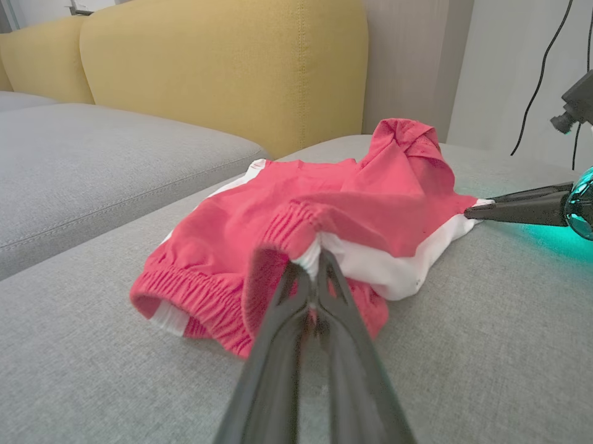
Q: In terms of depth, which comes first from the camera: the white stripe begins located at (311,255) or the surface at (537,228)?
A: the white stripe begins located at (311,255)
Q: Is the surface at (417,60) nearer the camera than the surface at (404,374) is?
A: no
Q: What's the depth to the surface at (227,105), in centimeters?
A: 79.9cm
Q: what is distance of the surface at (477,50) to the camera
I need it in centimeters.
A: 88.5cm
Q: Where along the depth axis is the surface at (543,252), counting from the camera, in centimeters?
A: 24.2cm
